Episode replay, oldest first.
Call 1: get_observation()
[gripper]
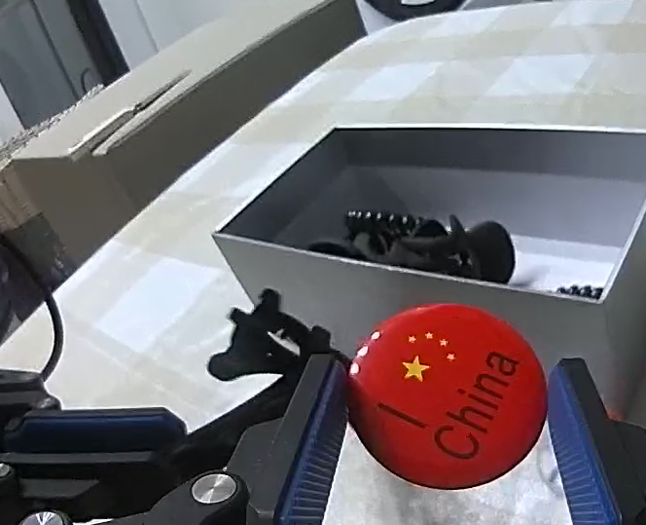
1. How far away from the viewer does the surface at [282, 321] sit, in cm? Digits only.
18
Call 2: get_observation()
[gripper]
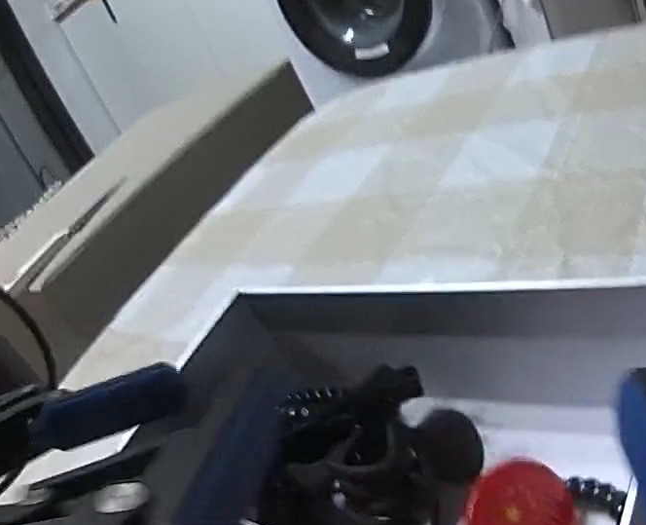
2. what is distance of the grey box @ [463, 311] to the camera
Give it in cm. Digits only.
20
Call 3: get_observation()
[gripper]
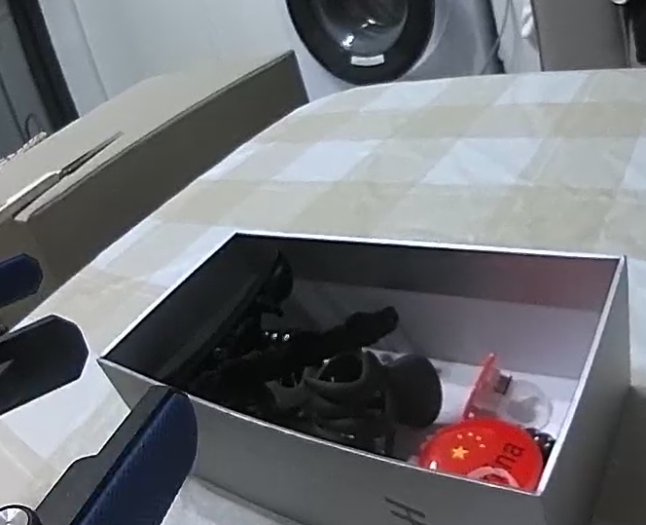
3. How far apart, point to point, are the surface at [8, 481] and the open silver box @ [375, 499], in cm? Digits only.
23
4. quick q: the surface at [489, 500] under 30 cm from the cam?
Yes.
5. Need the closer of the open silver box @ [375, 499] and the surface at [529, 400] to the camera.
open silver box @ [375, 499]
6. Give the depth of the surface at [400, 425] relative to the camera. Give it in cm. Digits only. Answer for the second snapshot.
19
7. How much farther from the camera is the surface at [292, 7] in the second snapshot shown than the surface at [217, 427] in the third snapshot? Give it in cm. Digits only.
129
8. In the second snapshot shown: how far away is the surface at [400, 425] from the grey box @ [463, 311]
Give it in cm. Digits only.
4
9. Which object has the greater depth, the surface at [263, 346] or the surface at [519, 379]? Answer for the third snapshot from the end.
surface at [263, 346]
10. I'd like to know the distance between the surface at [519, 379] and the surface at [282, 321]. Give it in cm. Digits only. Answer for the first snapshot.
8
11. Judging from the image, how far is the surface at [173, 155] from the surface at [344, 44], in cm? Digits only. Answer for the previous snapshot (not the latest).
100
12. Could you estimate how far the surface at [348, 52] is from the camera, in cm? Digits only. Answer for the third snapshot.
150
